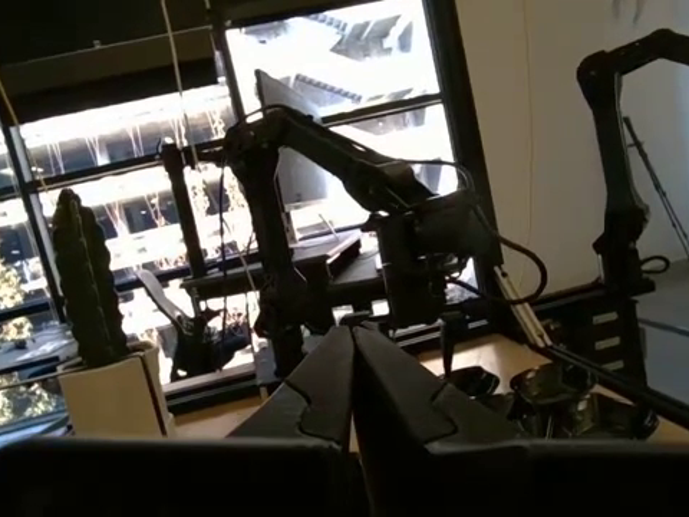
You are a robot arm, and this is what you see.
Estimate depth: the cactus at [82, 280]. Use m. -> Approx. 0.56m.
Estimate depth: the spot at pixel [371, 338]. Use m. -> Approx. 0.09m.
Estimate depth: the spot at pixel [437, 348]. Use m. -> Approx. 0.79m.
Estimate depth: the spot at pixel [402, 72]. Use m. -> Approx. 3.16m.
Estimate depth: the spot at pixel [246, 46]. Use m. -> Approx. 2.89m.
